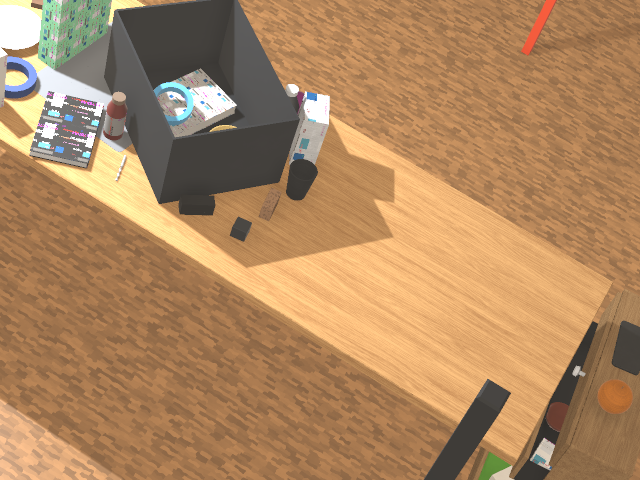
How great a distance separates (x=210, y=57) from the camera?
3.247 m

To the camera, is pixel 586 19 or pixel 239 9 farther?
pixel 586 19

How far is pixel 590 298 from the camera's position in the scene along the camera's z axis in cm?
309.4

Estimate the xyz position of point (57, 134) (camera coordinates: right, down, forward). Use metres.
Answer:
(-0.597, -0.240, 2.990)

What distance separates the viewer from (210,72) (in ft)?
10.651

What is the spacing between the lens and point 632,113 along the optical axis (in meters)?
4.812

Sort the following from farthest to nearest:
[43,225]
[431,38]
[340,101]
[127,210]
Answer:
[431,38] > [340,101] > [43,225] > [127,210]

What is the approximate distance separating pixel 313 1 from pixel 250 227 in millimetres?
2004

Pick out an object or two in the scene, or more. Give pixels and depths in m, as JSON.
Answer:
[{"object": "bottle", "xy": [115, 117], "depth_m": 2.982}]

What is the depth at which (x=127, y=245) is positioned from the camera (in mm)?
3907

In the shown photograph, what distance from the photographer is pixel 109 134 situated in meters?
3.028

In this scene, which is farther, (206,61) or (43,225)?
(43,225)

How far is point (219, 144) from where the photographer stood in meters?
2.870

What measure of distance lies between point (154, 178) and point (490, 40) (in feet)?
7.380

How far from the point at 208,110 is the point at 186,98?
6.8cm

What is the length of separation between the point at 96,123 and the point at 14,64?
0.253m

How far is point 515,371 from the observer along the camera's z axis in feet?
9.547

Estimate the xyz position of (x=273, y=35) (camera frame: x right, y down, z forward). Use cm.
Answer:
(-16.3, -71.7, 461.2)
